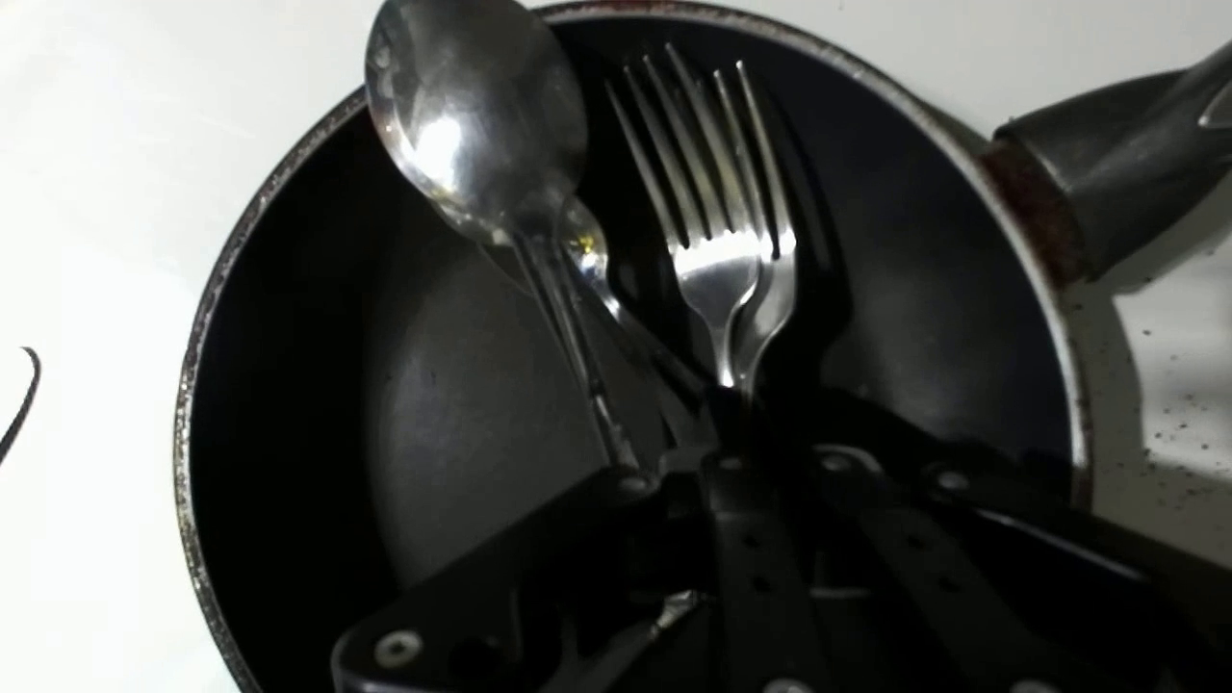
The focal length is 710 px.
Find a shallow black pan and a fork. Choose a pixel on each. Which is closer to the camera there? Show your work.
Shallow black pan: pixel (382, 429), depth: about 19.8 cm
Fork: pixel (716, 248), depth: about 17.7 cm
Depths: 17.7 < 19.8
Answer: fork
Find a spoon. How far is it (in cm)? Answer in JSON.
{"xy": [473, 89], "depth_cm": 15.3}
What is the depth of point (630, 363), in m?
0.18
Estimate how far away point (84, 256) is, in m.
0.21
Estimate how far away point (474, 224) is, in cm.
16.3
